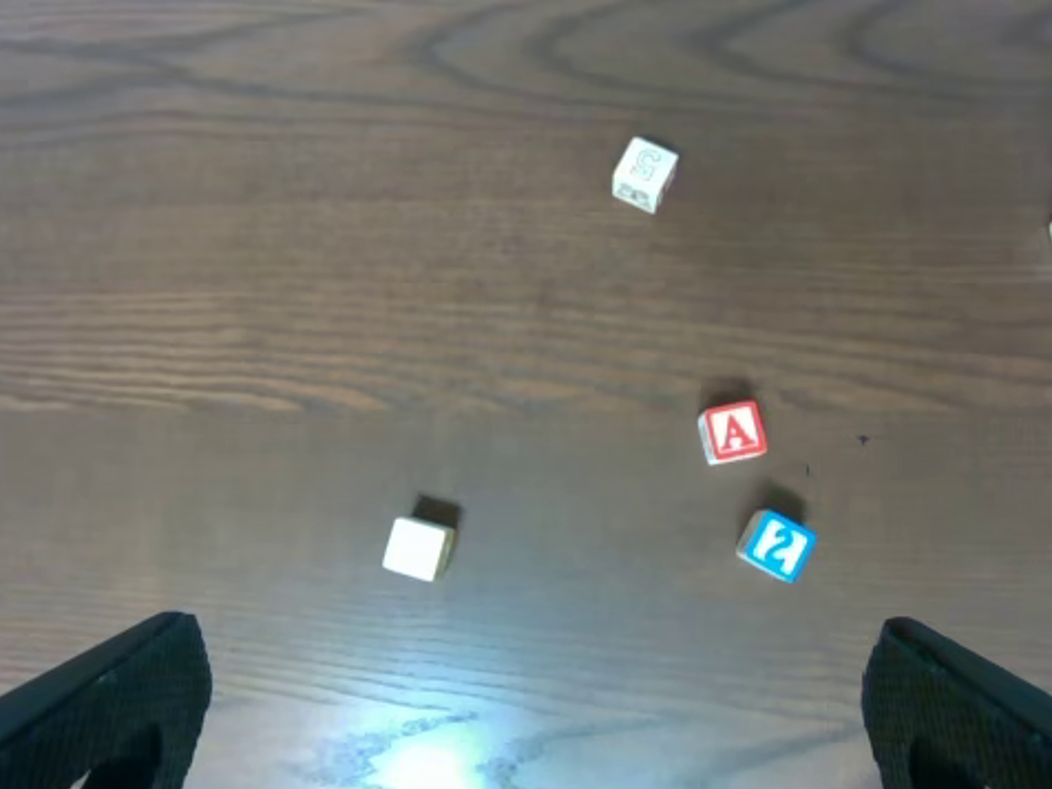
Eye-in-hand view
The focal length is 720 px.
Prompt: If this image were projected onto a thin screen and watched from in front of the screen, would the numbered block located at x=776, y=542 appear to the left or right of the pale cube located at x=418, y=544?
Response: right

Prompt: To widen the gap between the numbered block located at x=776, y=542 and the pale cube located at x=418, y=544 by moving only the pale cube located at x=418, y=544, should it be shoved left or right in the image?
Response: left

